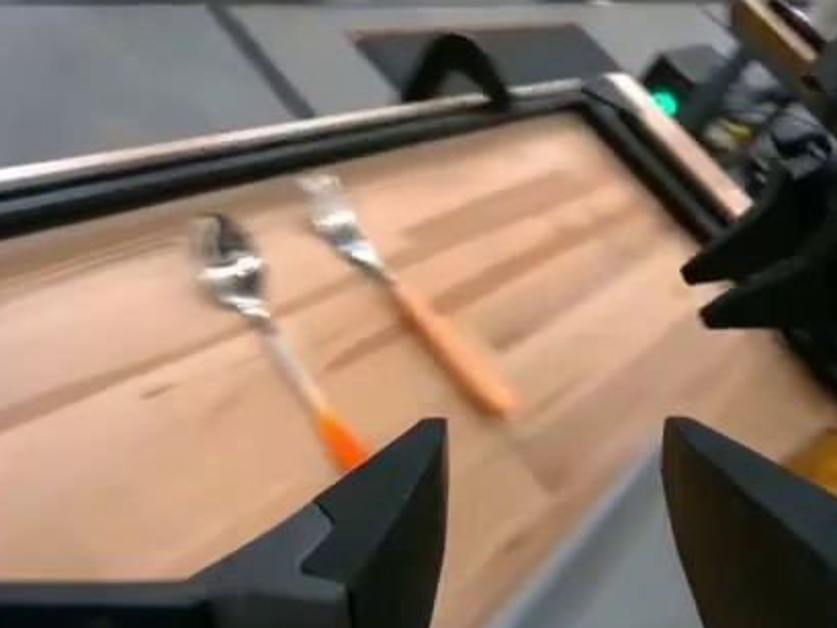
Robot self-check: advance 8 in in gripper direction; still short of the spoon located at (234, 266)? yes
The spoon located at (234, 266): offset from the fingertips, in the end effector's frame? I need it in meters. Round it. Using the gripper's own axes, the move from the fingertips to the spoon located at (234, 266) is 0.16 m left, 0.04 m down and 0.26 m forward.
